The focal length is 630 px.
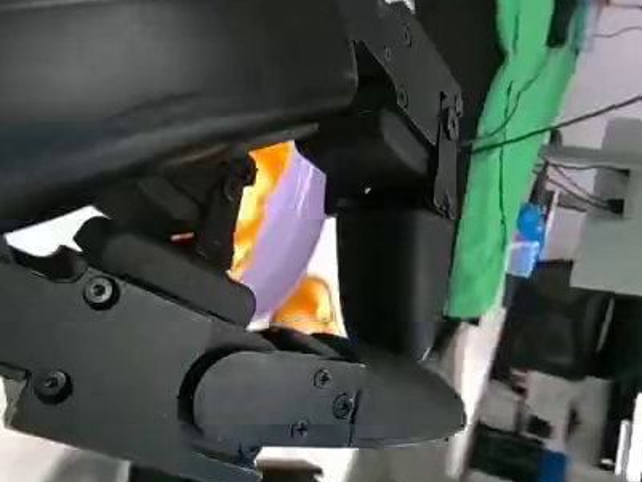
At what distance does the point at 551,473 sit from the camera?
197.34 inches

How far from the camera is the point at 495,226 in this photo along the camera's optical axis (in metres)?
0.826

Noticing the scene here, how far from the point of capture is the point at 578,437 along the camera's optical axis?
5.119 meters

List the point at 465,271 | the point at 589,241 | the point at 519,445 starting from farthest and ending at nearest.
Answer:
the point at 519,445 > the point at 589,241 > the point at 465,271

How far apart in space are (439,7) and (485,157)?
0.628 ft

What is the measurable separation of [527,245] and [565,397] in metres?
4.663

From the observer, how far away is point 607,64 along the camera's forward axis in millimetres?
1782

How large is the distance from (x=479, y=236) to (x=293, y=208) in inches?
17.52

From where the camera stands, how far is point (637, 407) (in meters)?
4.924

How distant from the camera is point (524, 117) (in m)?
0.821

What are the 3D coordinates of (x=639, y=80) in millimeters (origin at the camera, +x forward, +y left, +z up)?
(1765, -913, 463)

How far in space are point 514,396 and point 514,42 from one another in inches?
206.52

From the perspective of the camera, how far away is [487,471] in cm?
521.9

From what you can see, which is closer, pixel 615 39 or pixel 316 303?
pixel 316 303

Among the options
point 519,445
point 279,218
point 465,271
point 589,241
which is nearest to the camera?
point 279,218

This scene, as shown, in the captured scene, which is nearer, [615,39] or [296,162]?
[296,162]

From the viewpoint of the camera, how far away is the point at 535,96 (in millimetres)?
876

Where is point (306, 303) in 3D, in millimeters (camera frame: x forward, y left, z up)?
(465, 10, -46)

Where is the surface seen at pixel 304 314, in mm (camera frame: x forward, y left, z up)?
(461, 11, -54)

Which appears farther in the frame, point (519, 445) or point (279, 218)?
point (519, 445)

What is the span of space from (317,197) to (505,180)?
1.409 feet

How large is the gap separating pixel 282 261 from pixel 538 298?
171.1 centimetres

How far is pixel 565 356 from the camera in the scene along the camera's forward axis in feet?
6.571
